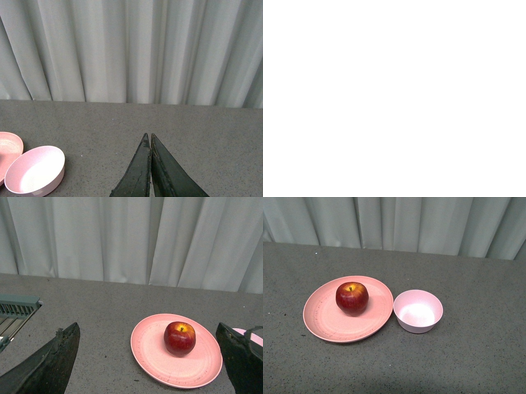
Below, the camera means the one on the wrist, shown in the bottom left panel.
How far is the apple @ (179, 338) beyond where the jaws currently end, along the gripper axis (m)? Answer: 0.201 m
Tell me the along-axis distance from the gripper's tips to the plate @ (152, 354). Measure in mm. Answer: 208 mm
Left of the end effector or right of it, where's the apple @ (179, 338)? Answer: right
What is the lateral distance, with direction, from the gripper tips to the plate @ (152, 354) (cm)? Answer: 4.3 cm right
